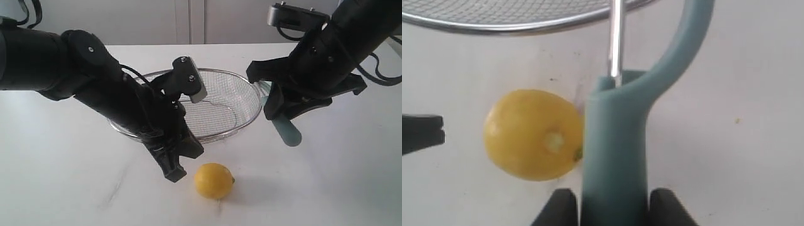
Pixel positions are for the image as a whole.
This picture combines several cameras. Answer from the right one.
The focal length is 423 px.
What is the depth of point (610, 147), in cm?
10.8
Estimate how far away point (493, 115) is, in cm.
26.1
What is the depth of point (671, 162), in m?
0.274
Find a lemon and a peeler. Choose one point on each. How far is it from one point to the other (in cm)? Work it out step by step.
Lemon: pixel (534, 135), depth ≈ 24.9 cm
Peeler: pixel (615, 151), depth ≈ 10.8 cm
Offset across the image ≈ 4.5 cm
Depth offset = 24.9 - 10.8 = 14.1 cm
Total distance = √(offset across the image² + depth offset²) = √(4.5² + 14.1²) = 14.8 cm
